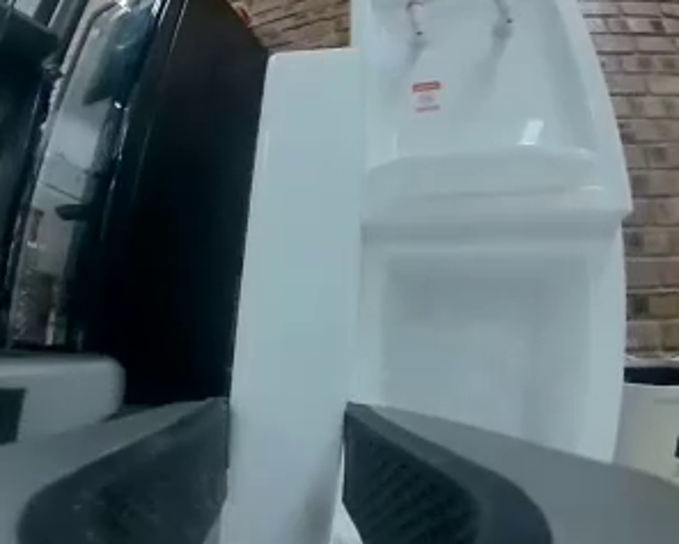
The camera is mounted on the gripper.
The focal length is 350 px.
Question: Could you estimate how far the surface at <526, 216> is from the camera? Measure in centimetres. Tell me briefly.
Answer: 31.3 cm or so.

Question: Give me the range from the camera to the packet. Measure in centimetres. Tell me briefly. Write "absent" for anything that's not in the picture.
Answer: absent

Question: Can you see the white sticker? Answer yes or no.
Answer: Yes

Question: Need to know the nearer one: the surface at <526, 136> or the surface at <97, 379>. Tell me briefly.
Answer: The surface at <97, 379> is the nearer one.

